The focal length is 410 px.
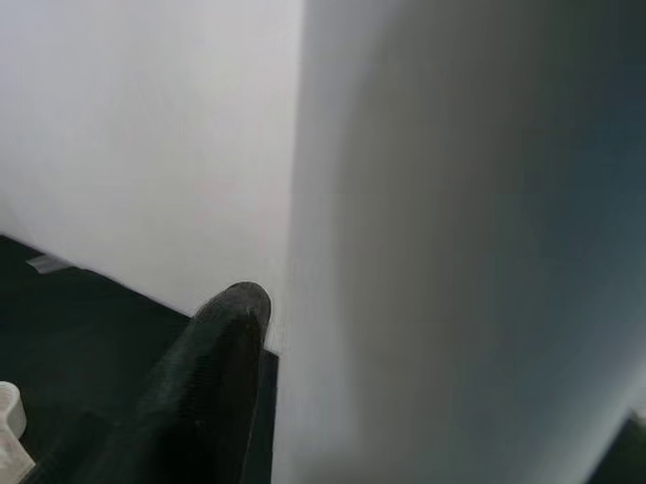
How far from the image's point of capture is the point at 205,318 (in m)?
0.08

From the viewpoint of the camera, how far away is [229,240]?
450 millimetres

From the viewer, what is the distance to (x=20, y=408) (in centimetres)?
41.6

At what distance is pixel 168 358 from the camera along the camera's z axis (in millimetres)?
70

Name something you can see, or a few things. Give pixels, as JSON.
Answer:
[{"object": "leg", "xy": [454, 253]}]

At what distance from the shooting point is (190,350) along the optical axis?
0.07 meters
